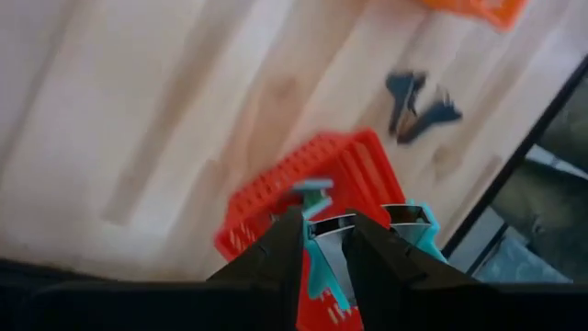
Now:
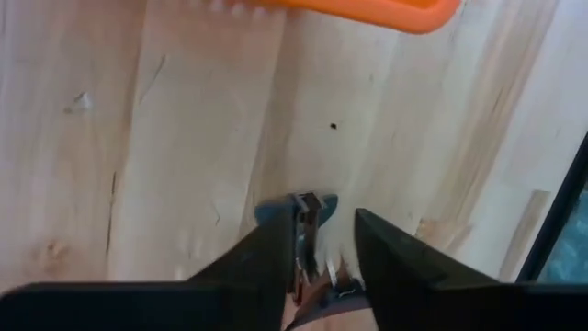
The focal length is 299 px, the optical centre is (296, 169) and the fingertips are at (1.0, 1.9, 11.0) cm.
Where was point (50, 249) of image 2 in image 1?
[290, 80]
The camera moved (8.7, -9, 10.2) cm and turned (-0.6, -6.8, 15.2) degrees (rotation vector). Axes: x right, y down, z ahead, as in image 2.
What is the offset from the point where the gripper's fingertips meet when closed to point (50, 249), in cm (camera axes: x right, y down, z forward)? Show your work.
Match in image 1: (290, 80)
Lens distortion: small
With the camera's turn undone = (290, 80) rotated by (0.6, 6.8, -15.2) degrees = (302, 77)
Shift in x = 302 - 50 = 252 px
Pixels from centre = 302 - 296 = 6 px
Depth = (focal length * move right - pixels from centre * move ahead) / shift = (299 * 8.7 - 6 * 10.2) / 252 = (2601.3 - 61.2) / 252 = 2540.1 / 252 = 10.1 cm
Right of the camera ≈ -8.5 cm
Down from the camera ≈ 2.7 cm
Offset = (right, down, depth) - fingertips = (-8.5, 2.7, 10.1) - (1.0, 1.9, 11.0) = (-9.5, 0.8, -0.9) cm
Between the fingers? no
